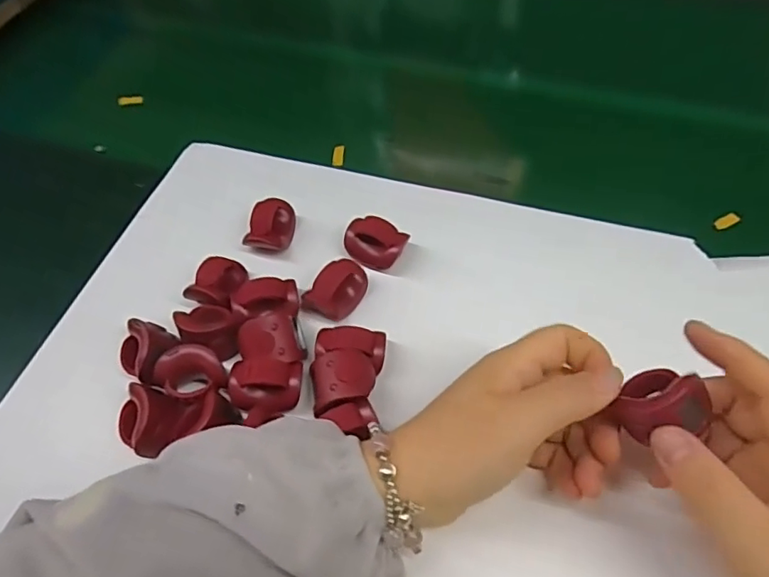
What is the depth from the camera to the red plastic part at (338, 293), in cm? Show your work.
Edges: (358, 264), (318, 314)
Real size across the view ≈ 4.1 cm
Apparent size = √((358 − 318)² + (314 − 264)²) = 64 px
Focal length ≈ 550 px
Distance from the camera = focal length × real size ÷ apparent size = 550 × 4.1 ÷ 64 = 35.2 cm
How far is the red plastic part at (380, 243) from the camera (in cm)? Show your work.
Edges: (348, 225), (398, 257)
Real size across the view ≈ 4.0 cm
Apparent size = √((398 − 348)² + (257 − 225)²) = 59 px
Distance from the camera = focal length × real size ÷ apparent size = 550 × 4.0 ÷ 59 = 37.3 cm
